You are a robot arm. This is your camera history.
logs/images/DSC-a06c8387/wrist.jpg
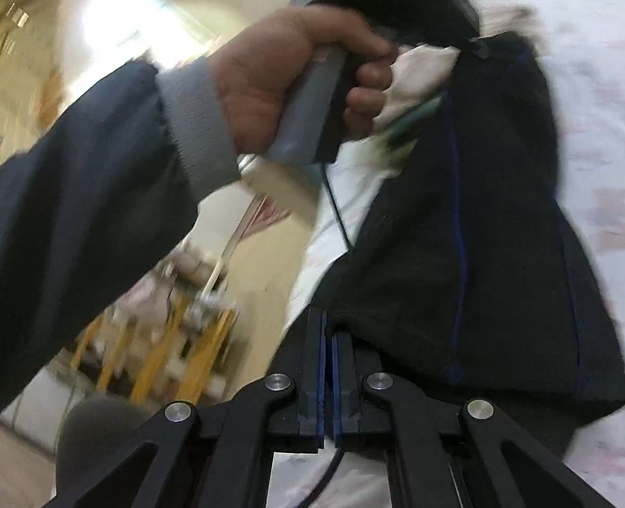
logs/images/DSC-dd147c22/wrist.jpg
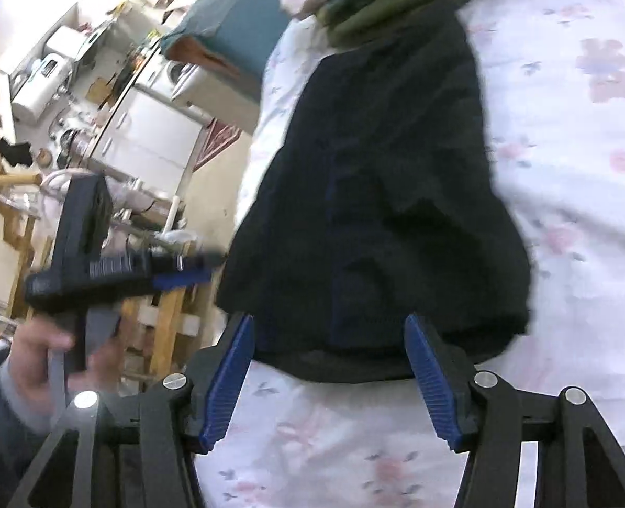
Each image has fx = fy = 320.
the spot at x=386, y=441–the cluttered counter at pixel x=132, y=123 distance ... 2.6 meters.
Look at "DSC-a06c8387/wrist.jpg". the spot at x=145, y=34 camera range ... 2.3 meters.
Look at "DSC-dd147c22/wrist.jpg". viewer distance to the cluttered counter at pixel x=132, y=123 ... 2.0 meters.
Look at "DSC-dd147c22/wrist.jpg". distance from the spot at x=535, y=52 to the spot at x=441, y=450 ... 0.3 meters.
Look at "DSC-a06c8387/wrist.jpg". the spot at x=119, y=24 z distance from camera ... 1.9 meters.
